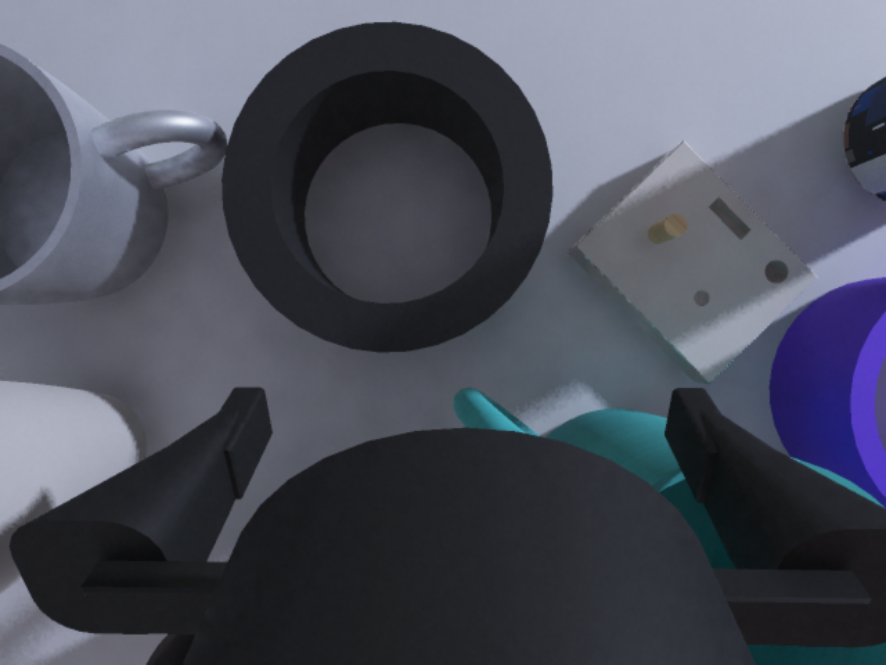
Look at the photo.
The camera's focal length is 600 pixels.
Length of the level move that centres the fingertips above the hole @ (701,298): 3.9 inches
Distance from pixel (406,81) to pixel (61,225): 4.6 inches
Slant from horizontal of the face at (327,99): 90°
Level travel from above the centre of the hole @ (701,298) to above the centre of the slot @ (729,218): 1.3 inches
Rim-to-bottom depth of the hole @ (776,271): 0.4 inches
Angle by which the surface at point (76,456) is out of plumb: 7°
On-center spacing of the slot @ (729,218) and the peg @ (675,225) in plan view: 1.1 inches
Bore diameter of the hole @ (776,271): 0.4 inches
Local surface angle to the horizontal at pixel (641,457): 89°
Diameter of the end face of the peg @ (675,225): 0.3 inches
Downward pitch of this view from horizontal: 90°
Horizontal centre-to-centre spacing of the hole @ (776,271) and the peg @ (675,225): 1.9 inches
